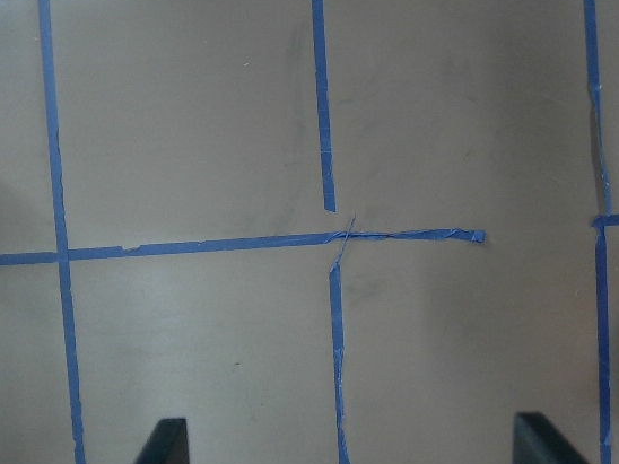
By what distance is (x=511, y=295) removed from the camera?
18.19 inches

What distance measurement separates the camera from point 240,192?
1.526ft

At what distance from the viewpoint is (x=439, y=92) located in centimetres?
46.0

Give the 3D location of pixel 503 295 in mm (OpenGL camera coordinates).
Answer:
(171, -56, -462)

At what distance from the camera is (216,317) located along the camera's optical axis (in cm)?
46.8

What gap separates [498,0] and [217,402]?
1.417 feet

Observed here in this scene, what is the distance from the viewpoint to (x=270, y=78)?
1.516 feet

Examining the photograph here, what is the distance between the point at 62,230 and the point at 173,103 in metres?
0.15

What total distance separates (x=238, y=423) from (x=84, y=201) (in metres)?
0.24

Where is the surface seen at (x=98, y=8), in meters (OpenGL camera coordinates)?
(-0.186, 0.197, -0.463)

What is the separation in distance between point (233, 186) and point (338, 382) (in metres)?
0.20

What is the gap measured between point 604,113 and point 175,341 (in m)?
0.43

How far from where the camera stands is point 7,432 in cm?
47.4

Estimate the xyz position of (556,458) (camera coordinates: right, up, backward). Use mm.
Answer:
(57, -52, -119)

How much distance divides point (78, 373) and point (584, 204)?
0.47 m

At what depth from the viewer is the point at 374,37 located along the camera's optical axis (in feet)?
1.51

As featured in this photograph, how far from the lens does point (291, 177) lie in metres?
0.46

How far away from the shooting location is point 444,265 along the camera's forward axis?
18.22 inches
